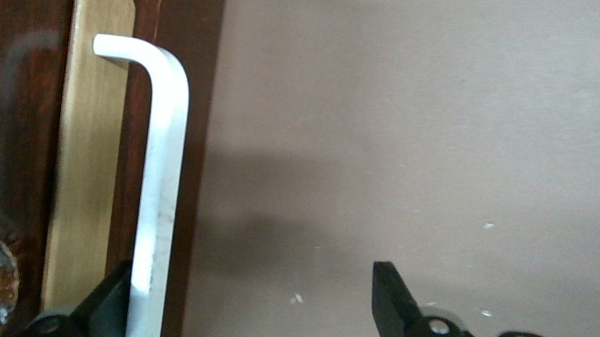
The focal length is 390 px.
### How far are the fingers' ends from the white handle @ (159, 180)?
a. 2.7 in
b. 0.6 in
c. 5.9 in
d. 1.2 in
a

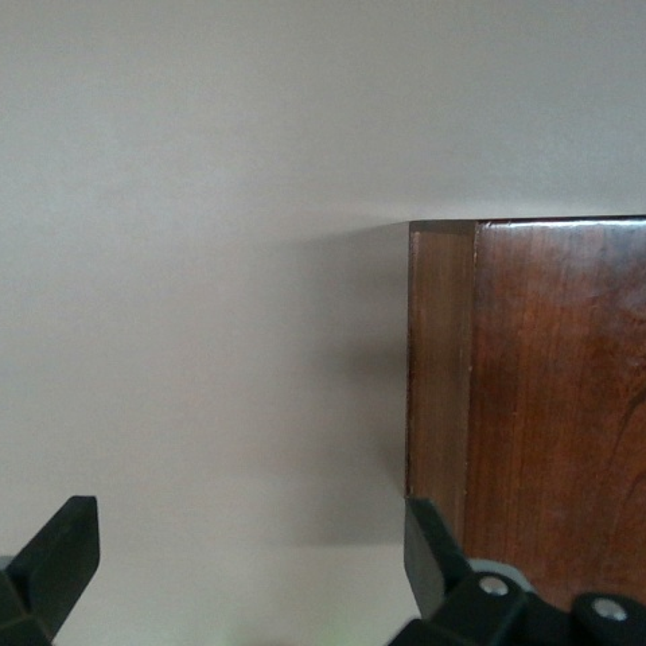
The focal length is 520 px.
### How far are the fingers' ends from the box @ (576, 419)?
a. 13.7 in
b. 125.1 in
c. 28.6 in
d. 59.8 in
a

